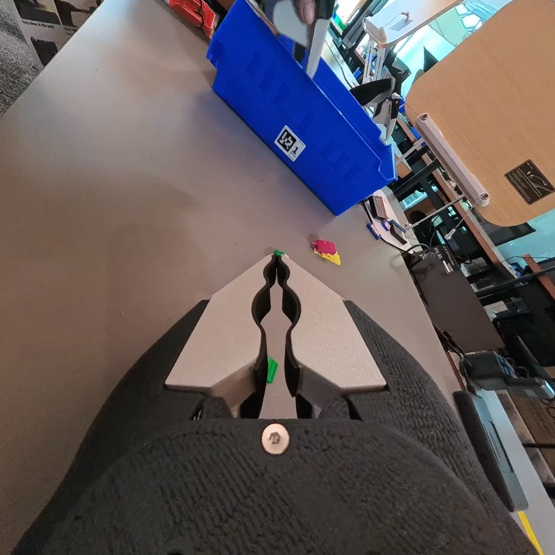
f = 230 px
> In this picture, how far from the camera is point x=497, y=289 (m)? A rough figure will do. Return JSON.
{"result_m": 1.29}
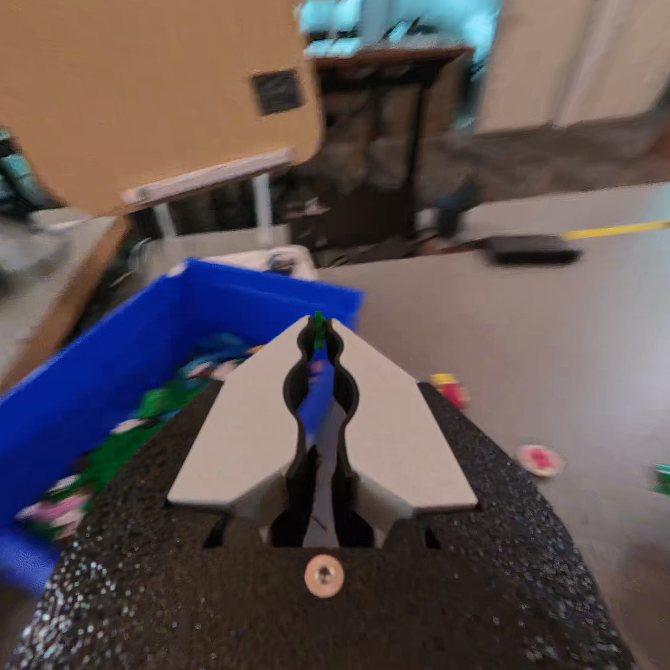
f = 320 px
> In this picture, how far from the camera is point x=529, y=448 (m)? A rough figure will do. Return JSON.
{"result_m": 0.29}
